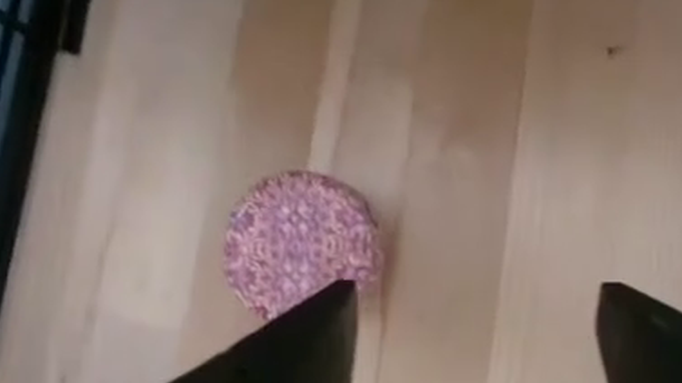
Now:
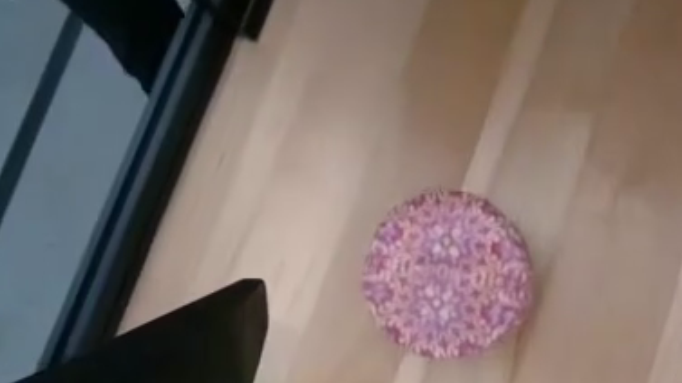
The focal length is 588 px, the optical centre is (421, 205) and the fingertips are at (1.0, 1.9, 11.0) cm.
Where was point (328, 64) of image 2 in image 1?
[156, 71]
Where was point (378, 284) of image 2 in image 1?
[240, 270]
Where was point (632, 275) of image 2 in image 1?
[469, 217]
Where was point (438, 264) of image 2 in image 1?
[291, 241]
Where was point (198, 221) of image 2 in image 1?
[51, 249]
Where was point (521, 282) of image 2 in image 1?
[367, 243]
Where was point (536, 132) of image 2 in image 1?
[366, 104]
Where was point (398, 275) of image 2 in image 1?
[256, 258]
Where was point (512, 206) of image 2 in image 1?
[352, 175]
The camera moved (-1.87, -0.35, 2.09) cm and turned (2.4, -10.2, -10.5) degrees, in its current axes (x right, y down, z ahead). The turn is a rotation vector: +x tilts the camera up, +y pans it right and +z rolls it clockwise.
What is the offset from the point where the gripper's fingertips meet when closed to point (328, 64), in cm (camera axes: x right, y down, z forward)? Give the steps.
Match in image 1: (156, 71)
Lens distortion: small
Without the rotation = (156, 71) rotated by (-2.4, 10.2, 10.5) degrees = (299, 70)
Shift in x = 299 - 328 = -29 px
Pixels from centre = 299 - 421 = -122 px
Depth = (focal length · move right - pixels from centre · move ahead) / shift = (588 · (-1.87) - (-122) · 2.09) / (-29) = (-1099.56 - (-254.98)) / (-29) = -844.58 / (-29) = 29.1 cm
Right of the camera = (x - centre x) · depth / focal length = (328 - 421) · 29.1 / 588 = -4.6 cm
Down from the camera = (y - centre y) · depth / focal length = (64 - 205) · 29.1 / 588 = -7.0 cm
From the fingertips = (right, down, depth) - fingertips = (-4.6, -7.0, 29.1) - (1.0, 1.9, 11.0) = (-5.6, -8.9, 18.1) cm
Would the fingertips close on that exact spot? no
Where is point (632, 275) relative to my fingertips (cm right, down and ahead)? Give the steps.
Match in image 1: (469, 217)
Lens distortion: small
Without the rotation = (469, 217) rotated by (-2.4, 10.2, 10.5) degrees = (571, 261)
Shift in x = 571 - 632 = -61 px
Pixels from centre = 571 - 421 = 150 px
Depth = (focal length · move right - pixels from centre · move ahead) / shift = (588 · (-1.87) - 150 · 2.09) / (-61) = (-1099.56 - 313.5) / (-61) = -1413.06 / (-61) = 23.2 cm
Right of the camera = (x - centre x) · depth / focal length = (632 - 421) · 23.2 / 588 = 8.3 cm
Down from the camera = (y - centre y) · depth / focal length = (275 - 205) · 23.2 / 588 = 2.8 cm
From the fingertips = (right, down, depth) - fingertips = (8.3, 2.8, 23.2) - (1.0, 1.9, 11.0) = (7.3, 0.9, 12.2) cm
Would the fingertips close on that exact spot? no
